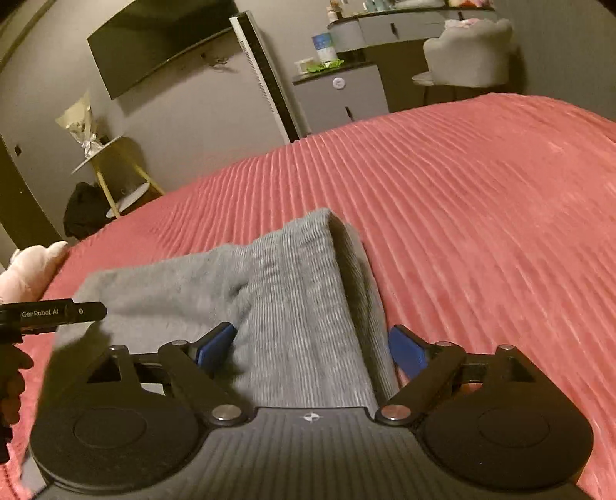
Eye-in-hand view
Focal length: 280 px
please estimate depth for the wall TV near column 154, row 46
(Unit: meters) 1.186 meters
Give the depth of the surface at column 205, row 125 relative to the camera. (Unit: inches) 65.4 inches
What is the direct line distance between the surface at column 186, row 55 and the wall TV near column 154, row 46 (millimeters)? 231 millimeters
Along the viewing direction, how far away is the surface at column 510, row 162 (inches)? 11.0 inches
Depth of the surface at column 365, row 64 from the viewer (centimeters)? 112.3 centimeters
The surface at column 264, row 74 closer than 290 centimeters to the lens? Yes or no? Yes
